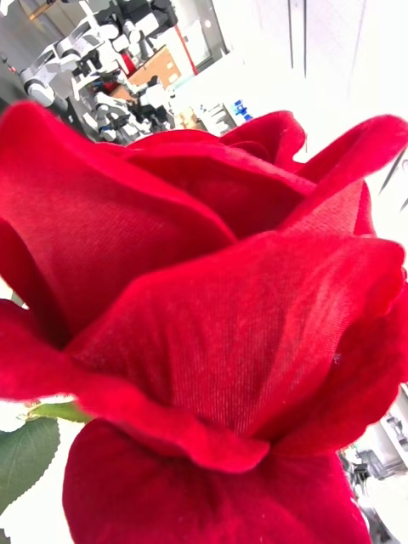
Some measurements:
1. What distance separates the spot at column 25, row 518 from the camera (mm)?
From the lens, the spot at column 25, row 518 is about 383 mm away.
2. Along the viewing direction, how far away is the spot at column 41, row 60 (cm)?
The distance between the lens and the spot at column 41, row 60 is 232.9 cm.
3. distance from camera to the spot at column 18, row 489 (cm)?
The spot at column 18, row 489 sits 36.1 cm from the camera.
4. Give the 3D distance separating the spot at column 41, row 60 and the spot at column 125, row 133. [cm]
The direct distance between the spot at column 41, row 60 and the spot at column 125, row 133 works out to 140.6 cm.
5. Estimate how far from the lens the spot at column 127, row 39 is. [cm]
The camera is separated from the spot at column 127, row 39 by 235.7 cm.
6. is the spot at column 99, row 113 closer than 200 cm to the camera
no
